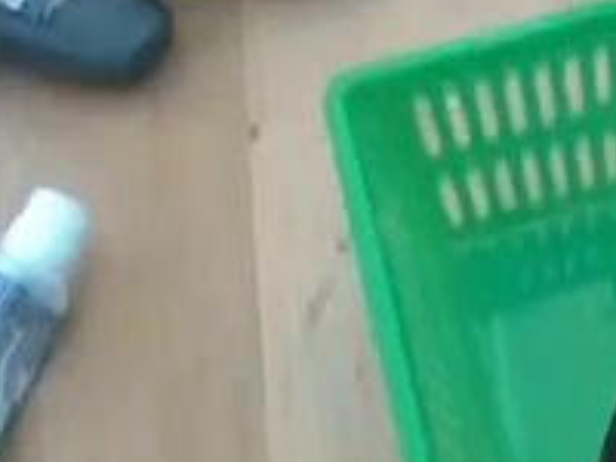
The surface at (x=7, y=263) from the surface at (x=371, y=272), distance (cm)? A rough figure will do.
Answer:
Close to 11 centimetres.
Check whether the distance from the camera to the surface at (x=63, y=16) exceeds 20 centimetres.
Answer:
Yes.
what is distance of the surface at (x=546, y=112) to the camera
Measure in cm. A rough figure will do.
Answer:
Roughly 23 centimetres.
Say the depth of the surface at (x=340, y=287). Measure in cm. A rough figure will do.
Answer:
It's roughly 26 centimetres from the lens.
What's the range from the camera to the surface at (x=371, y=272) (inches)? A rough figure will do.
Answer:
Its depth is about 8 inches.
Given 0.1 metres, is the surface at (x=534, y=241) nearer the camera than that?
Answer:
No.
